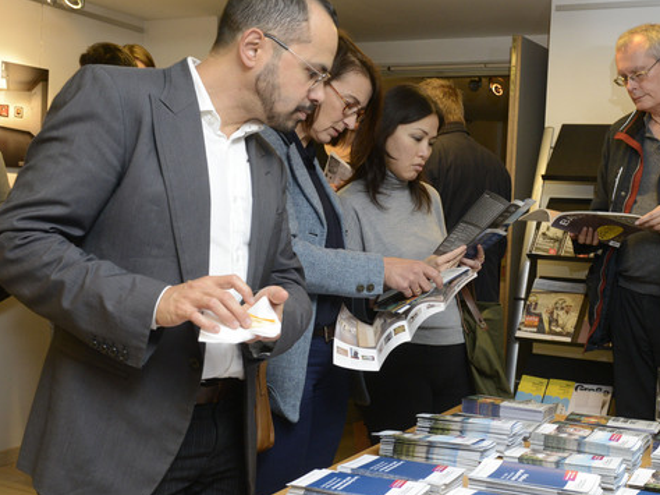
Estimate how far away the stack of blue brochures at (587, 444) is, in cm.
186.4
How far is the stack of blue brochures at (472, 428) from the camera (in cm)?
197.4
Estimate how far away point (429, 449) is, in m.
1.756
